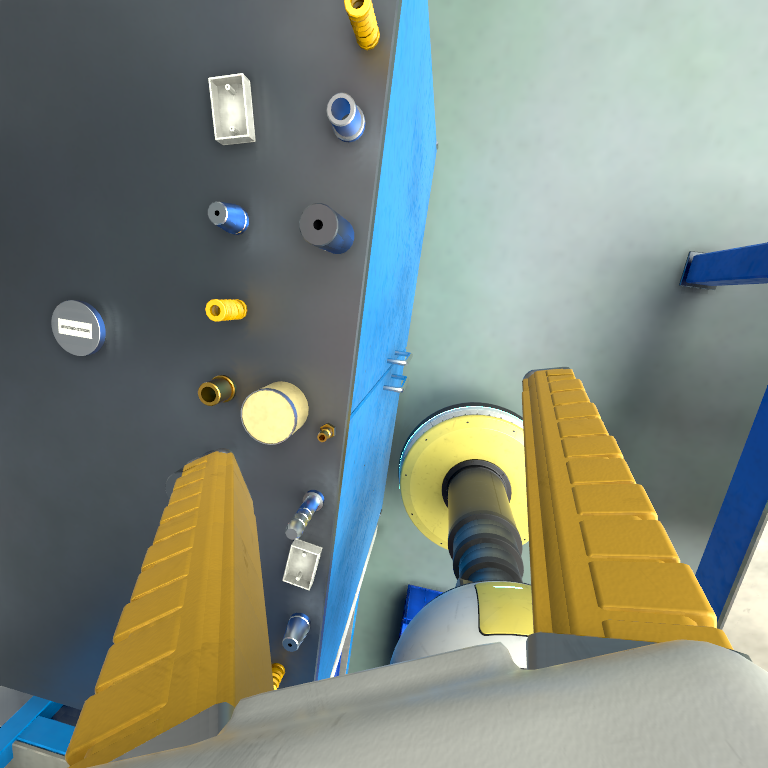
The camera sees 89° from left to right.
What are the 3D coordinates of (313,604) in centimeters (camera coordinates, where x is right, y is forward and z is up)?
(-10.1, 55.9, -31.6)

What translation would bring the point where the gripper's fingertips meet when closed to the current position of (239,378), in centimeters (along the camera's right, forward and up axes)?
(-18.5, 33.5, 3.1)

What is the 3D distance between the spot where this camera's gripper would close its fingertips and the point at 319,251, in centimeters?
34.3

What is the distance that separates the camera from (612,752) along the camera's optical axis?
3.3cm

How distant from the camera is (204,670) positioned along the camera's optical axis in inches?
2.56

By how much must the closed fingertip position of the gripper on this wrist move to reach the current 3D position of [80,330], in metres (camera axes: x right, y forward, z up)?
(-0.398, 0.345, 0.094)

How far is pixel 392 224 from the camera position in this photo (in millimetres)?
607

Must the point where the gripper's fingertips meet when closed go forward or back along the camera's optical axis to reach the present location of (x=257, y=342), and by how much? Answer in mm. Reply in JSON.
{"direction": "forward", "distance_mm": 320}

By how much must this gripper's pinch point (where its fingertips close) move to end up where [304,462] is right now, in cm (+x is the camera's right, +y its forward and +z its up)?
(-10.4, 34.6, -8.0)

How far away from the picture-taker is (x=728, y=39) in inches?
40.84

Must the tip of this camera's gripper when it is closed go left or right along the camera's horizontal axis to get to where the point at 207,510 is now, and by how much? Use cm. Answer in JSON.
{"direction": "left", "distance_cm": 5.1}

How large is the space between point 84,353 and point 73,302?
0.067m

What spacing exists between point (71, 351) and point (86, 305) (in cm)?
6.9

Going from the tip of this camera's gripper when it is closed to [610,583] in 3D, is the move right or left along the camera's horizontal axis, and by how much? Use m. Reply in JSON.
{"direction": "right", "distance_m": 0.035}

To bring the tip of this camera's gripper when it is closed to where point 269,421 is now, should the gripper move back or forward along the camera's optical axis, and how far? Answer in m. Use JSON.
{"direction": "forward", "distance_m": 0.292}

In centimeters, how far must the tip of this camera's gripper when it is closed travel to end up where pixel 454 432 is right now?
96.5

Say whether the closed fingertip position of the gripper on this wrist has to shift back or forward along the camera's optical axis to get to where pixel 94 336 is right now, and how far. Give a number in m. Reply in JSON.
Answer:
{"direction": "forward", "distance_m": 0.344}

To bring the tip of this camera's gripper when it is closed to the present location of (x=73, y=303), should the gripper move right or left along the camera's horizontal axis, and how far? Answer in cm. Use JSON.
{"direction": "left", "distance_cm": 40.2}

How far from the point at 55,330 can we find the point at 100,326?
67 mm

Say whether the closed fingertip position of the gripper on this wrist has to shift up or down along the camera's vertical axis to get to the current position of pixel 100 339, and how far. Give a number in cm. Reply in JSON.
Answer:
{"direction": "up", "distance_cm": 8.2}
